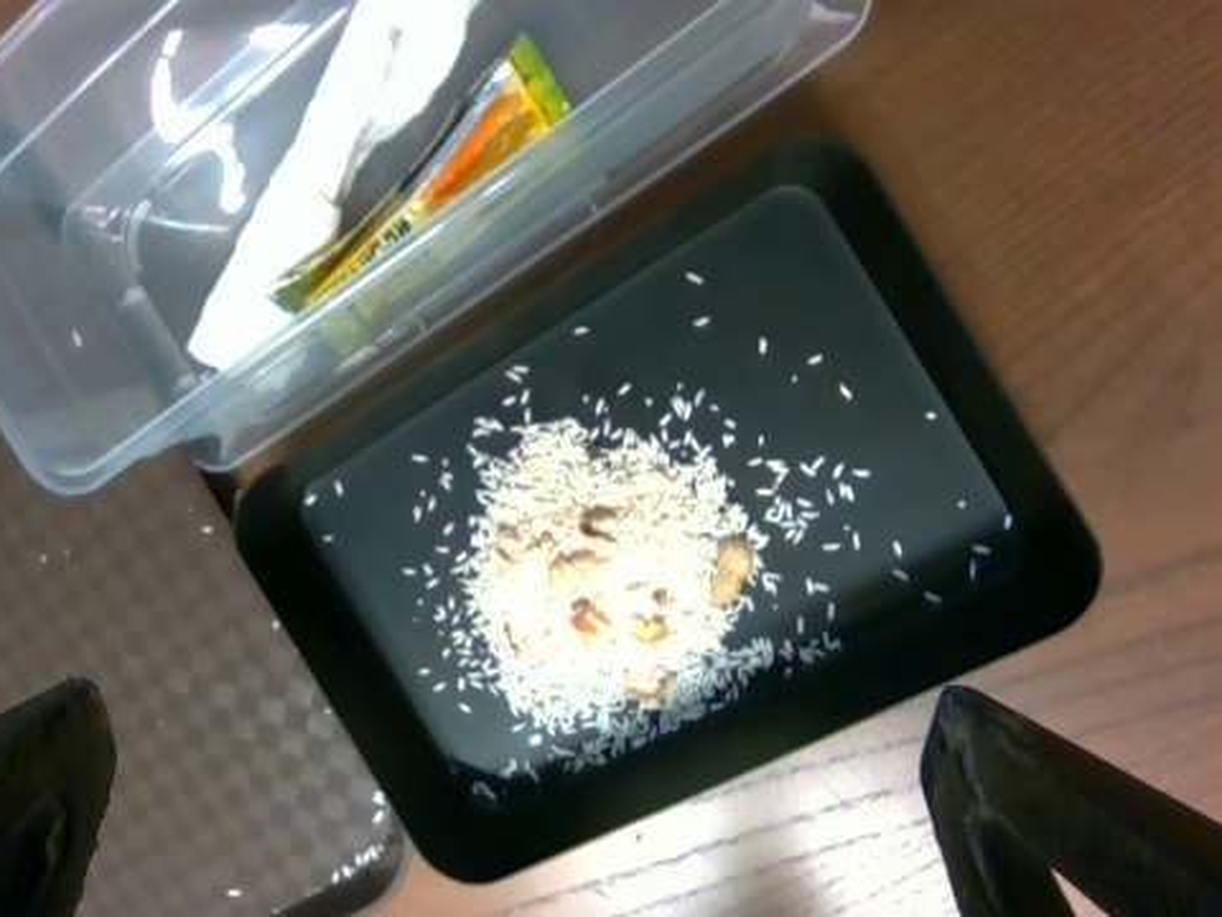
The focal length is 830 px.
Give your best guess for how wide the black tray is. [mm] 200 millimeters
Tell me the distance from the viewpoint to the black tray. [mm] 306 millimeters
The length of the black tray is what, in mm? 283 millimeters
